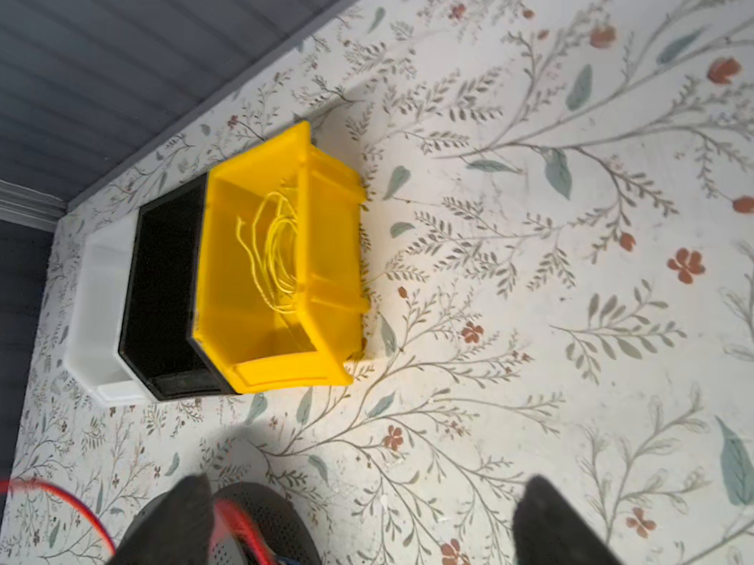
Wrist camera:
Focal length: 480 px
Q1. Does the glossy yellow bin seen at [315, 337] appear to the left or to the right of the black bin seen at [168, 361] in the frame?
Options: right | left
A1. right

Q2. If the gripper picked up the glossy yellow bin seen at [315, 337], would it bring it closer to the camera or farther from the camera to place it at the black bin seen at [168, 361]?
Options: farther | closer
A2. farther

